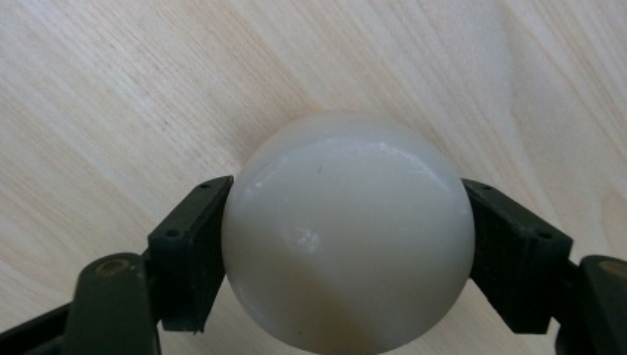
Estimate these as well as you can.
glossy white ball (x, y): column 348, row 234
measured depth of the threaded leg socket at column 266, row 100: no threaded leg socket in this image
